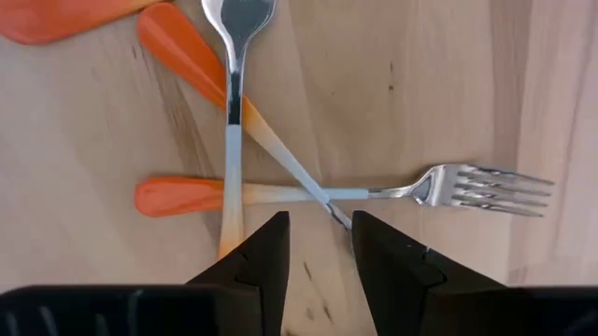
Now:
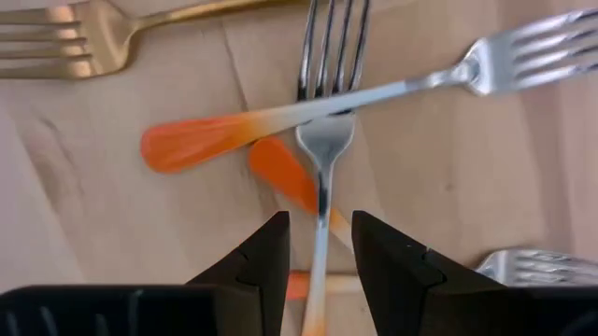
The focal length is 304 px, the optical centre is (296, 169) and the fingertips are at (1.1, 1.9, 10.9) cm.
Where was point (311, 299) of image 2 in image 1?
[226, 211]
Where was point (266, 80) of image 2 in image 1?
out of view
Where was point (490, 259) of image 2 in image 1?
[429, 173]
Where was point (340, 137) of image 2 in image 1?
[259, 12]
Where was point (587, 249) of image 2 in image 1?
[529, 163]
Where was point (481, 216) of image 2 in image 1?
[425, 124]
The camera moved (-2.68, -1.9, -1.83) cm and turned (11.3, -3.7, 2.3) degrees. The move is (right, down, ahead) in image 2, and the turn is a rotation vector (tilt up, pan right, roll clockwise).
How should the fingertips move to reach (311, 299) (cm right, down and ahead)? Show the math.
Same point in image 1: (226, 211)
Lens distortion: small
Corrected for the turn = (226, 211) rotated by (-11.3, 3.7, -2.3) degrees = (247, 276)
Shift in x = 247 - 311 = -64 px
Pixels from centre = 247 - 296 = -49 px
Depth = (focal length * move right - pixels from centre * move ahead) / shift = (304 * (-2.68) - (-49) * (-1.83)) / (-64) = (-814.72 - 89.67) / (-64) = -904.39 / (-64) = 14.1 cm
Right of the camera = (x - centre x) * depth / focal length = (311 - 296) * 14.1 / 304 = 0.7 cm
Down from the camera = (y - centre y) * depth / focal length = (299 - 169) * 14.1 / 304 = 6.0 cm
Offset = (right, down, depth) - fingertips = (0.7, 6.0, 14.1) - (1.1, 1.9, 10.9) = (-0.4, 4.1, 3.2) cm
Between the fingers? no
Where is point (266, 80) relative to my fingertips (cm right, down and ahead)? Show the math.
Same point in image 1: out of view, so can't triangulate
Estimated depth: about 12.5 cm
Right of the camera = (x - centre x) * depth / focal length = (266 - 296) * 12.5 / 304 = -1.2 cm
Down from the camera = (y - centre y) * depth / focal length = (80 - 169) * 12.5 / 304 = -3.7 cm
Offset = (right, down, depth) - fingertips = (-1.2, -3.7, 12.5) - (1.1, 1.9, 10.9) = (-2.3, -5.6, 1.6) cm
Between the fingers? no
